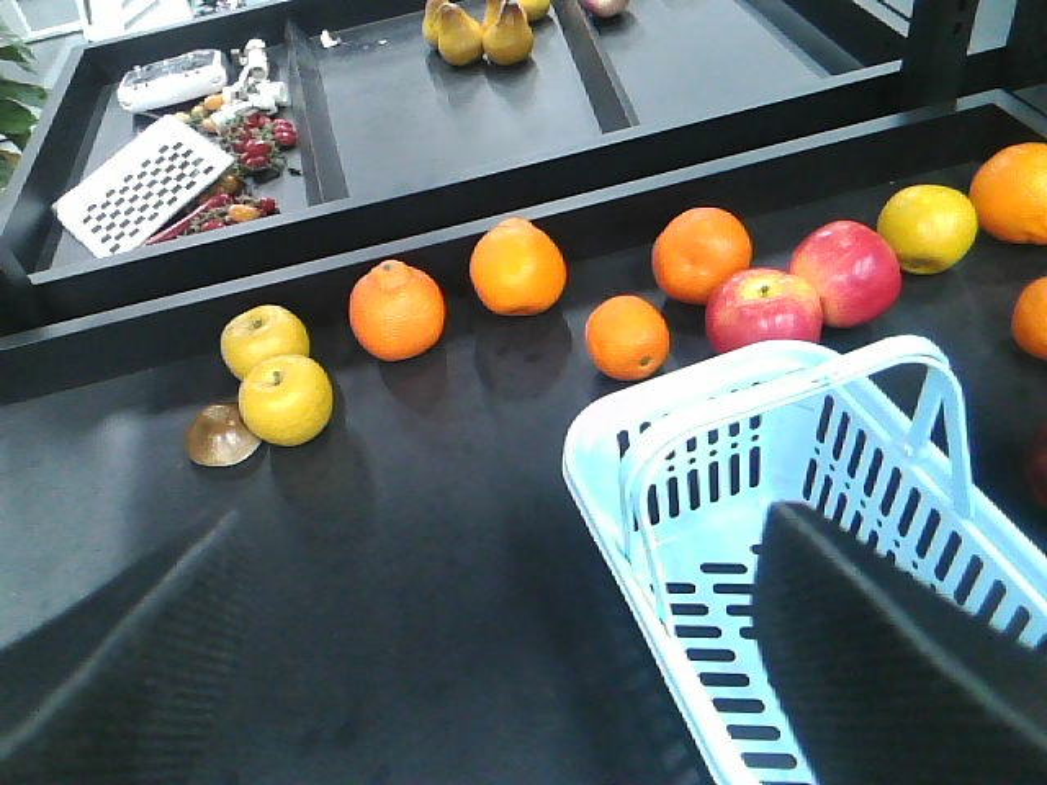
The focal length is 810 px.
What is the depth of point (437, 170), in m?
1.039
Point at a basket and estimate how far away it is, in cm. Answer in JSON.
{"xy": [877, 483], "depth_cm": 49.7}
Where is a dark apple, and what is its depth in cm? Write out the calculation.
Location: (761, 303)
Edges: (706, 314), (818, 300)
Span in the image = sqrt((818 - 706)**2 + (314 - 300)**2) = 113 px
True span ~ 8.9 cm
Depth = focal length * true span / span in the image = 810 * 8.9 / 113 = 63.8 cm
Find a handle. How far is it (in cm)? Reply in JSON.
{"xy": [903, 350], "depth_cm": 38.6}
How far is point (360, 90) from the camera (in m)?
1.235
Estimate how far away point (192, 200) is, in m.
1.019
